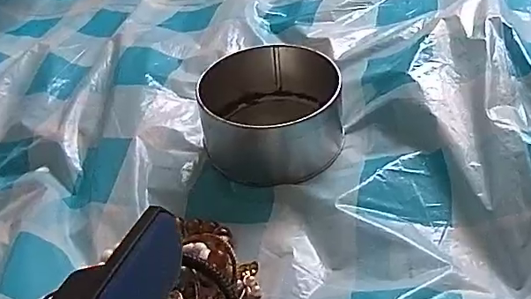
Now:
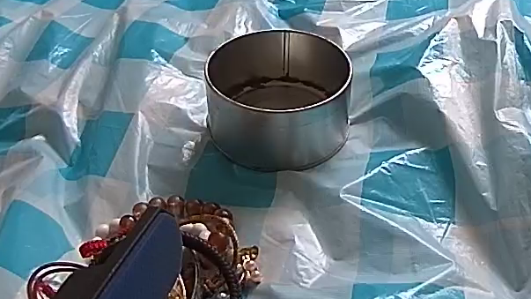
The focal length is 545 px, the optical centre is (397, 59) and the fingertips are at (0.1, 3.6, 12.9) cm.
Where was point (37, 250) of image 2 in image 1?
[44, 279]
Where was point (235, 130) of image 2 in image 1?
[230, 147]
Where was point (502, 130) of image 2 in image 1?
[494, 128]
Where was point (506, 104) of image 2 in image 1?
[498, 102]
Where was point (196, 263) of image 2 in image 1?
[197, 282]
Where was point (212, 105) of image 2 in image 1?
[206, 125]
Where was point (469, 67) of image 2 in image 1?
[459, 67]
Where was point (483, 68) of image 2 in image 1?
[472, 67]
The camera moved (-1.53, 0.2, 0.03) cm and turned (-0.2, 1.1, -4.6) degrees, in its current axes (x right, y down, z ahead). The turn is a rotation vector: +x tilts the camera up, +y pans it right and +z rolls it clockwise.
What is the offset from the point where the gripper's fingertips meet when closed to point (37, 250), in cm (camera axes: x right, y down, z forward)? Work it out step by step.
Same point in image 1: (44, 279)
Lens distortion: too large to triangulate
Estimated depth ≈ 23.5 cm
Right of the camera ≈ -19.6 cm
Down from the camera ≈ 10.4 cm
From the fingertips = (right, down, depth) - fingertips = (-19.6, 10.4, 23.5) - (0.1, 3.6, 12.9) = (-19.7, 6.8, 10.6) cm
Would the fingertips close on that exact spot? no
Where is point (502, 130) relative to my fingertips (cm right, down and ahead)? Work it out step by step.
Same point in image 1: (494, 128)
Lens distortion: small
With the camera's turn undone = (494, 128) rotated by (0.2, -1.1, 4.6) degrees = (477, 133)
Shift in x = 477 - 502 = -25 px
Pixels from centre = 477 - 397 = 80 px
Depth = (focal length × move right - pixels from centre × move ahead) / shift = (545 × (-1.53) - 80 × 0.03) / (-25) = (-833.85 - 2.4) / (-25) = -836.25 / (-25) = 33.5 cm
Right of the camera ≈ 6.6 cm
Down from the camera ≈ 4.4 cm
From the fingertips = (right, down, depth) - fingertips = (6.6, 4.4, 33.5) - (0.1, 3.6, 12.9) = (6.5, 0.8, 20.6) cm
Would the fingertips close on that exact spot? no
